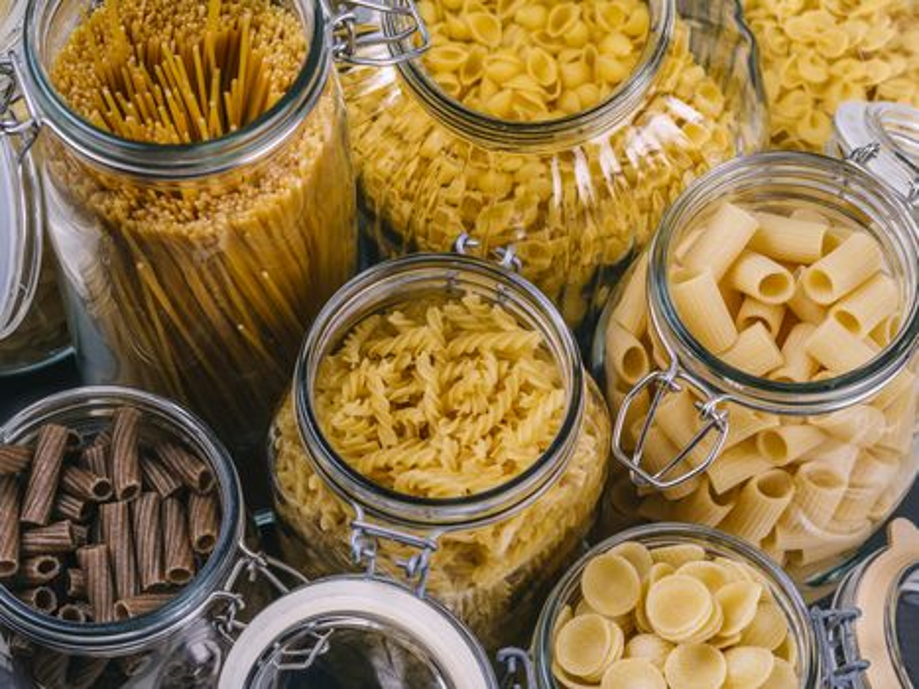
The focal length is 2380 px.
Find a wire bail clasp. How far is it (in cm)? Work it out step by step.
Position in the image: (372, 550)
Edges: (351, 528), (429, 567)
Size in pixels = sqrt((429 - 351)**2 + (567 - 528)**2) = 87 px
Actual size ~ 3.0 cm
Distance = focal length * actual size / size in pixels = 2380 * 3.0 / 87 = 82.1 cm
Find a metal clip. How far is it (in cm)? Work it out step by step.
Position in the image: (705, 416)
Edges: (636, 483), (701, 382)
Size in pixels = sqrt((701 - 636)**2 + (483 - 382)**2) = 120 px
Actual size ~ 4.2 cm
Distance = focal length * actual size / size in pixels = 2380 * 4.2 / 120 = 83.3 cm
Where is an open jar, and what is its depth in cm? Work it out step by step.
Position in the image: (443, 439)
Edges: (400, 258), (494, 648)
Size in pixels = sqrt((494 - 400)**2 + (648 - 258)**2) = 401 px
Actual size ~ 14.1 cm
Distance = focal length * actual size / size in pixels = 2380 * 14.1 / 401 = 83.7 cm
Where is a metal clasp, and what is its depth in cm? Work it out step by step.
Position in the image: (237, 599)
Edges: (213, 625), (278, 560)
Size in pixels = sqrt((278 - 213)**2 + (625 - 560)**2) = 92 px
Actual size ~ 3.2 cm
Distance = focal length * actual size / size in pixels = 2380 * 3.2 / 92 = 82.8 cm
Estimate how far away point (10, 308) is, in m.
0.906
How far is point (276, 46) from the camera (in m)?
0.835
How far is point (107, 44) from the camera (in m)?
0.837
